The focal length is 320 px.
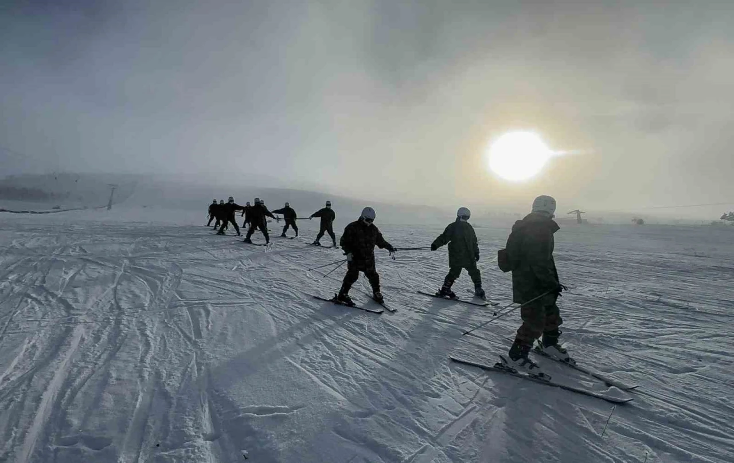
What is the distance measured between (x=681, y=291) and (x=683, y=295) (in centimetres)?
56

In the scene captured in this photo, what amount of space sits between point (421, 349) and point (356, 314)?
1.84m

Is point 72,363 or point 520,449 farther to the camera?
point 72,363

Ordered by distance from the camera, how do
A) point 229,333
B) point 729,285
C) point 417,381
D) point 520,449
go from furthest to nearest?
point 729,285 → point 229,333 → point 417,381 → point 520,449

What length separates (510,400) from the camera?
3.47m

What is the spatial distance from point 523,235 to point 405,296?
159 inches

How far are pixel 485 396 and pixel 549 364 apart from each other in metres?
1.43

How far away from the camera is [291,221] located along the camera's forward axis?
17594 millimetres

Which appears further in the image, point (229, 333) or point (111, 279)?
point (111, 279)

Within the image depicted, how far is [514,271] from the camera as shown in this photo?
14.5ft

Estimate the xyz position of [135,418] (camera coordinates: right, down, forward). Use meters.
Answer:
(-2.12, 1.71, 2.95)

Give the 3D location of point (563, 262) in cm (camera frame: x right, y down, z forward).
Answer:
(834, 130, 1362)

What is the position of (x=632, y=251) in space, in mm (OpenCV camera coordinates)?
(14050, 1076, 17016)

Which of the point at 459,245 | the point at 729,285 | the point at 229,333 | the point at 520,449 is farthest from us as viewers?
the point at 729,285

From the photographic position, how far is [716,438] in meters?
2.95

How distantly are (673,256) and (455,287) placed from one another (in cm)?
1329

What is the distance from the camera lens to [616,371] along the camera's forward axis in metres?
4.18

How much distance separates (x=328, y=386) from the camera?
142 inches

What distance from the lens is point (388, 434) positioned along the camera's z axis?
289cm

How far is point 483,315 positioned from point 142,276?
27.7ft

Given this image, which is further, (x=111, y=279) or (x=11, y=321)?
(x=111, y=279)

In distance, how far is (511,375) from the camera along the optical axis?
398 cm

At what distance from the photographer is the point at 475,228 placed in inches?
1398
